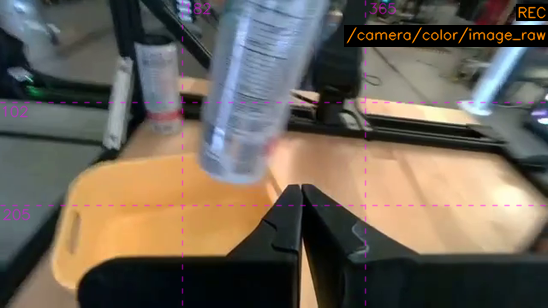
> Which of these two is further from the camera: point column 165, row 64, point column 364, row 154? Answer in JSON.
{"value": "point column 364, row 154"}
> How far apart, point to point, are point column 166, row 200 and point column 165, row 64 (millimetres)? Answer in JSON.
{"value_mm": 211}
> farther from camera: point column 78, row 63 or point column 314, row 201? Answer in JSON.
{"value": "point column 78, row 63"}
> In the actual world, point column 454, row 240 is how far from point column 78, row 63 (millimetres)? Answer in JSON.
{"value_mm": 3431}
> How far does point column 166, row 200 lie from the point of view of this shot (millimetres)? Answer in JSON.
{"value_mm": 349}
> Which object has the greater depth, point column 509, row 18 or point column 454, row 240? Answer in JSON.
{"value": "point column 509, row 18"}
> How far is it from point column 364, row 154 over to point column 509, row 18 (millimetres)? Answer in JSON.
{"value_mm": 3977}
